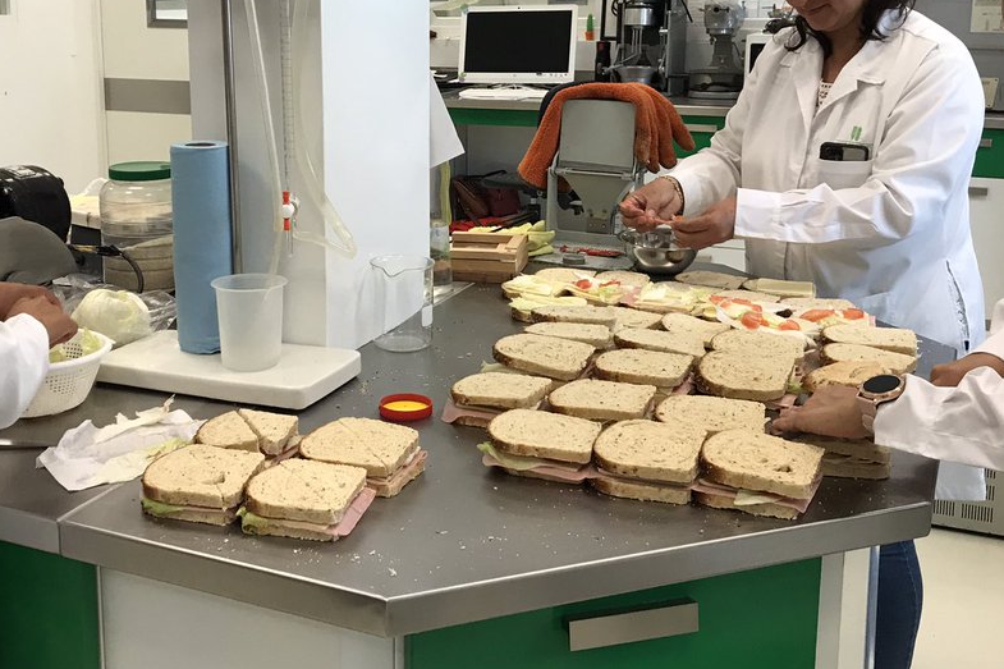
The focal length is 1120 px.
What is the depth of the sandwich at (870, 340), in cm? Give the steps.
Opposite edges: (823, 329), (918, 344)
True size ≈ 15.0 cm
Size in the image = √((918 - 823)² + (344 - 329)²) = 96 px
Depth = focal length × true size / size in the image = 1120 × 15.0 / 96 = 175.0 cm
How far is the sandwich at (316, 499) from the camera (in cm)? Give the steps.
Opposite edges: (245, 489), (372, 502)
True size ≈ 13.8 cm
Size in the image = √((372 - 245)² + (502 - 489)²) = 128 px
Depth = focal length × true size / size in the image = 1120 × 13.8 / 128 = 120.8 cm
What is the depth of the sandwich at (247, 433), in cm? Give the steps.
Opposite edges: (201, 425), (300, 440)
True size ≈ 12.5 cm
Size in the image = √((300 - 201)² + (440 - 425)²) = 100 px
Depth = focal length × true size / size in the image = 1120 × 12.5 / 100 = 140.0 cm
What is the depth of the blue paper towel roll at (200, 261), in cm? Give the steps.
Opposite edges: (199, 141), (206, 355)
True size ≈ 32.0 cm
Size in the image = √((206 - 199)² + (355 - 141)²) = 214 px
Depth = focal length × true size / size in the image = 1120 × 32.0 / 214 = 167.5 cm
